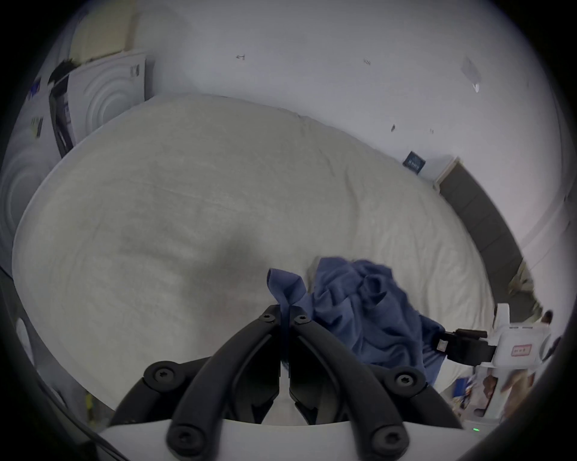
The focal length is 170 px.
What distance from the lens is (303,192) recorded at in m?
0.360

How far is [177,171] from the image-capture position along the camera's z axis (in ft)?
0.935

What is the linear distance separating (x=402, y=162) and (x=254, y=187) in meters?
1.164

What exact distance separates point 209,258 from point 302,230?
0.529 feet

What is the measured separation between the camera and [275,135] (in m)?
0.492

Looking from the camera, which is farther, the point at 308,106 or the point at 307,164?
the point at 308,106

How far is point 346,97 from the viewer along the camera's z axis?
2.380 feet

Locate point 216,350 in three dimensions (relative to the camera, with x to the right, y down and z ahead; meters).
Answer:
(-0.085, 0.140, 0.158)

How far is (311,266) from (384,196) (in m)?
0.397

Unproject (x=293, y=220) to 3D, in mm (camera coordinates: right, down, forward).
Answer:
(8, -19, 305)

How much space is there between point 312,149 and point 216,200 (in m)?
0.377

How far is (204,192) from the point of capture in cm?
27.7

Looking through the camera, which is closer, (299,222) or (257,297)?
(257,297)

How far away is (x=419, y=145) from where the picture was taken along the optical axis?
850 mm

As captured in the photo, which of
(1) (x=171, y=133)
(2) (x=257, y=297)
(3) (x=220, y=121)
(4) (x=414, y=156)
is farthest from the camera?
(4) (x=414, y=156)

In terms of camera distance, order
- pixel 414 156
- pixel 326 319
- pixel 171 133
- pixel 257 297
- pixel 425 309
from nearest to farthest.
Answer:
pixel 326 319
pixel 257 297
pixel 425 309
pixel 171 133
pixel 414 156

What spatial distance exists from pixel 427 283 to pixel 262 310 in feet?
1.388

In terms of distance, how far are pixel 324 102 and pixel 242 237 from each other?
93.2 centimetres

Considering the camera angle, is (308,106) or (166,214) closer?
(166,214)

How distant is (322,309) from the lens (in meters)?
0.189

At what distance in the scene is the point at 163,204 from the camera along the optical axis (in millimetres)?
237

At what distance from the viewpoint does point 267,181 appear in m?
0.344

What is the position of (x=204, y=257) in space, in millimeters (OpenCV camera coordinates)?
(-116, 35, 218)
